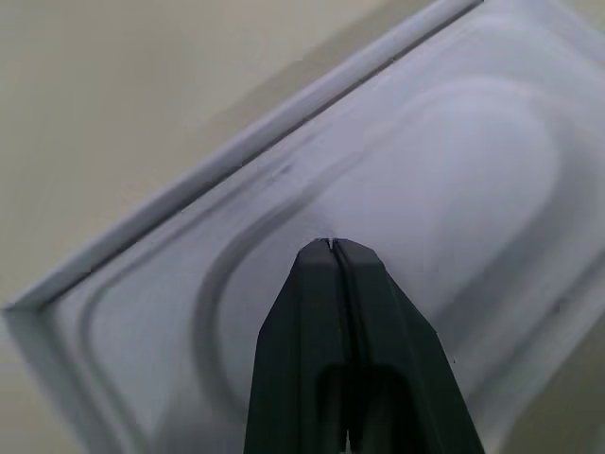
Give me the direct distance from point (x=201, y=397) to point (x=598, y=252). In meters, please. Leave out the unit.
0.107
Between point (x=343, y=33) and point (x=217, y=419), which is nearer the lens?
point (x=217, y=419)
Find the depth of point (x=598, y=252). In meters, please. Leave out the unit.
0.095
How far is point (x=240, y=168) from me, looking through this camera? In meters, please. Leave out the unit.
0.102
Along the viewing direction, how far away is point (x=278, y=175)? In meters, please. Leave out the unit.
0.102
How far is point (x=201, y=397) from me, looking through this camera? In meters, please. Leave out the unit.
0.090
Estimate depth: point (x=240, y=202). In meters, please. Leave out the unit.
0.100
